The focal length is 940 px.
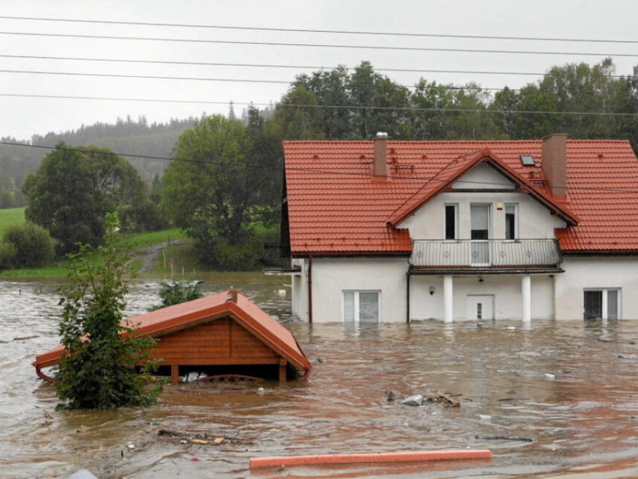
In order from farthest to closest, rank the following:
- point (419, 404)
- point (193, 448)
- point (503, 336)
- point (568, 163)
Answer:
point (568, 163) > point (503, 336) > point (419, 404) > point (193, 448)

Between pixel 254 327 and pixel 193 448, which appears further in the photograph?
pixel 254 327

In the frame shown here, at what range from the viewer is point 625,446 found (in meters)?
13.8

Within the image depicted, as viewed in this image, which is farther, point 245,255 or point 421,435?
point 245,255

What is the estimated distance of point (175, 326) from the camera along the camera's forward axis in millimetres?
19042

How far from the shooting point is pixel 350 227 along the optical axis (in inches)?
1360

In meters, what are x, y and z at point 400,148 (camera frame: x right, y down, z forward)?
(3.34, -3.74, 38.59)

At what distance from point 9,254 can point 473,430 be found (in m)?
70.3

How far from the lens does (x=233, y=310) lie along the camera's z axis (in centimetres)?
1893

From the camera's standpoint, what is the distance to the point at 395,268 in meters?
33.7

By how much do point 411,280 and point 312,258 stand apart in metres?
3.71

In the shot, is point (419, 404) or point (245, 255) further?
point (245, 255)

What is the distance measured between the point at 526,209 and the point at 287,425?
20.9m

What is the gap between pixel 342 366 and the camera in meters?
23.2

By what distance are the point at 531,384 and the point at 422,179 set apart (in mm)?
17036

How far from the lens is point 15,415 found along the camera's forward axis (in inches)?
681

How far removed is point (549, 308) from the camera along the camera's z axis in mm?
34623

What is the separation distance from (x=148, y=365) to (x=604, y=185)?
983 inches

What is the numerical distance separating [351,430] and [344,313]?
60.1 ft

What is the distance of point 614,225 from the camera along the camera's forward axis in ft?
116

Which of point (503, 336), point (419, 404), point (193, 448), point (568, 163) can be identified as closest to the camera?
point (193, 448)

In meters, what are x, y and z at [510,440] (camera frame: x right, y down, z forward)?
(2.92, 3.06, 14.36)

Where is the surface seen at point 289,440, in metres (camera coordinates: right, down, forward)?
(-0.45, 3.12, 14.65)
